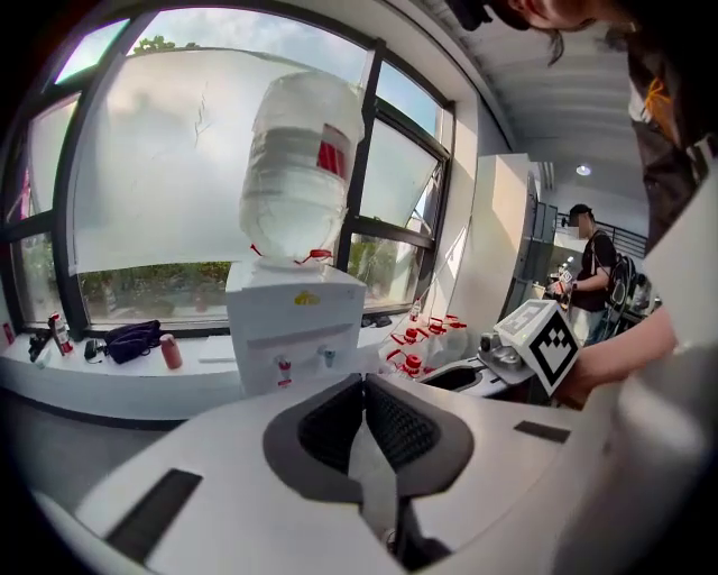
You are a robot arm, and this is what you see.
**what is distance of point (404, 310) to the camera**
154.0 cm

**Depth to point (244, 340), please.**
27.3 cm

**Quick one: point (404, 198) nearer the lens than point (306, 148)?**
no

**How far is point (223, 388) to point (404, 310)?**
141.4 cm

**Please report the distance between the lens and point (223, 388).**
52.4 cm

